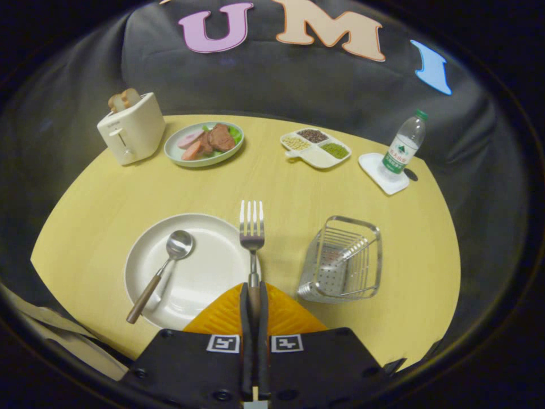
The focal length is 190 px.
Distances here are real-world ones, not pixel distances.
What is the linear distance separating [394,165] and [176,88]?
2.698 feet

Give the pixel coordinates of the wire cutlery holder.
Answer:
(344, 258)

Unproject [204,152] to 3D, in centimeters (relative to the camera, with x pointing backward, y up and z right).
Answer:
(-39.6, 14.0, -15.6)

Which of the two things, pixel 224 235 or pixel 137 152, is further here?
pixel 137 152

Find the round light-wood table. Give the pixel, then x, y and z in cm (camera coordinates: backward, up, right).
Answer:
[286,182], at (-37.9, 5.3, 3.0)

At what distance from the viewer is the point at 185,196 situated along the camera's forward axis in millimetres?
345

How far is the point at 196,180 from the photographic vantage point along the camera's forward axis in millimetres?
373

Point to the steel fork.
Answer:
(251,233)

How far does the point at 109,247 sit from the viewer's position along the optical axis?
0.255 m

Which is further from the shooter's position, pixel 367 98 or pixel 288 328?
pixel 367 98

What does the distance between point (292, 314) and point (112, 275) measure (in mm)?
339

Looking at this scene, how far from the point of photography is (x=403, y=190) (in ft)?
1.280

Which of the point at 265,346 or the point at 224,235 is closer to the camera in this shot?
the point at 265,346

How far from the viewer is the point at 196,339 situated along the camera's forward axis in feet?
0.179

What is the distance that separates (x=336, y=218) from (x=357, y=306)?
0.577ft

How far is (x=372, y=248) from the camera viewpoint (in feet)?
0.961

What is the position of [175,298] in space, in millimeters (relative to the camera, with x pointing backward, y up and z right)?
(-215, -160, -142)

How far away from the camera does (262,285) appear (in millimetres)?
128

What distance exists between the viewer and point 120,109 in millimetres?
304

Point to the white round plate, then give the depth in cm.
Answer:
(208, 272), 24.7 cm

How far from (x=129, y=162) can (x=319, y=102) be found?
620mm
